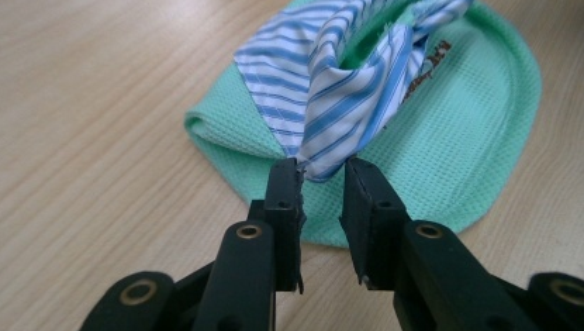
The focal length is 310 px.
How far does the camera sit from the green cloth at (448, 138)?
~6 inches.

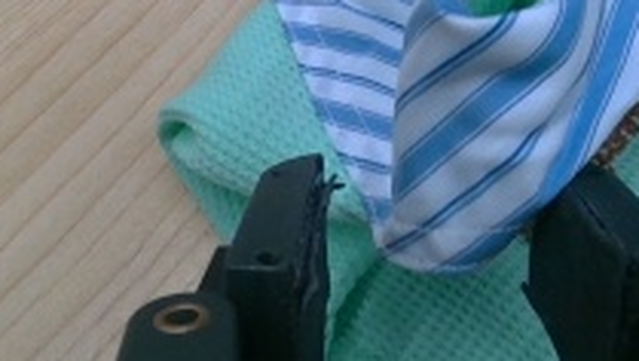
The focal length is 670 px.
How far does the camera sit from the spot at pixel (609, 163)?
~6 inches.

